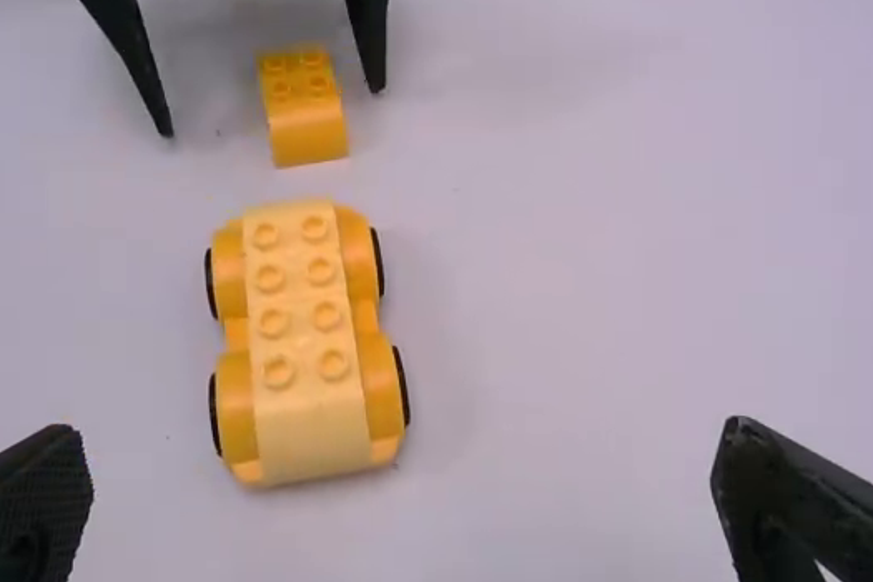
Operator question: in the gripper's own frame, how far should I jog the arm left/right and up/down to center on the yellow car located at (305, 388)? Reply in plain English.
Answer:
Move 27 millimetres to the left and 53 millimetres down.
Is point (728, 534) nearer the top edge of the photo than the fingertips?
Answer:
No.
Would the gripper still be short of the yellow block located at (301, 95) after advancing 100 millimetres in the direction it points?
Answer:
yes
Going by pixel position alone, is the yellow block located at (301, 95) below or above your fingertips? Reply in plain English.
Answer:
The yellow block located at (301, 95) appears above the fingertips in the picture.
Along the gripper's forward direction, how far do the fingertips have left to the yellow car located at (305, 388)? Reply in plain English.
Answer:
78 millimetres more.
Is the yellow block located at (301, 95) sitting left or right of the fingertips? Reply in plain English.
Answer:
left
